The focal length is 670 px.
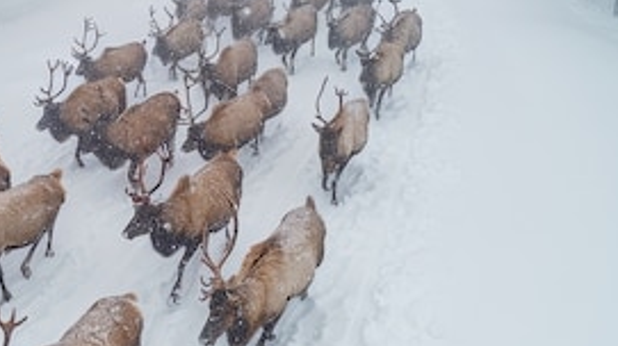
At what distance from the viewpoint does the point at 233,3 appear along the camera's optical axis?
784 inches

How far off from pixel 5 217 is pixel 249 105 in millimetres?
4997

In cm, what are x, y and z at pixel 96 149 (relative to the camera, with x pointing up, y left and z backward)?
(41, 379, -1155)

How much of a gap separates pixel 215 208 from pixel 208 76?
17.1 feet

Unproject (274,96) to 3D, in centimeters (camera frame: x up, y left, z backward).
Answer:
(150, 69, -1318)

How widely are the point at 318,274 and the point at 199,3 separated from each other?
1185 cm

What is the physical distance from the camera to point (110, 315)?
7.12 m

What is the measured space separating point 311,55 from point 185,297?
10501 millimetres

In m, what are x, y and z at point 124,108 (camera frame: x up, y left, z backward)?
(1.29, 3.68, -12.92)

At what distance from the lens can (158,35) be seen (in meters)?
16.0

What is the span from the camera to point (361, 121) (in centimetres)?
1208

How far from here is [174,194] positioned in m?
9.00

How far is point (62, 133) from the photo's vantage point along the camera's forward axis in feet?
39.2

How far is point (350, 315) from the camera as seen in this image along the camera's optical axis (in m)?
9.07

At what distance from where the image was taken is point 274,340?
862 centimetres

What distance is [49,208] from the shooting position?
29.6ft

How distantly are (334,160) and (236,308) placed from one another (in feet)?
14.6
